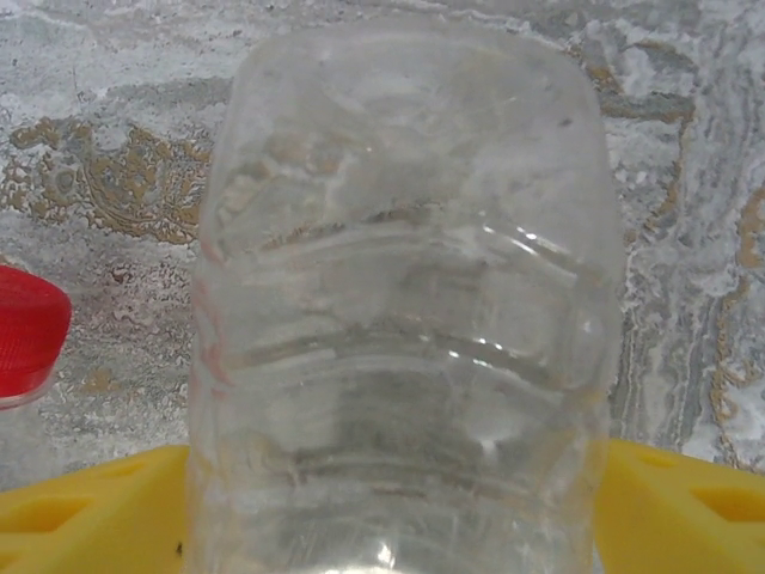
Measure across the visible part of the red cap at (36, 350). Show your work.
Real size ≈ 2.5 cm
Edges: (36, 276), (36, 397)
Size in pixels = 397 - 276 = 121 px
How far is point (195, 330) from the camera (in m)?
0.118
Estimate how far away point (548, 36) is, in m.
0.106
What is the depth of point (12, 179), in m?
0.122
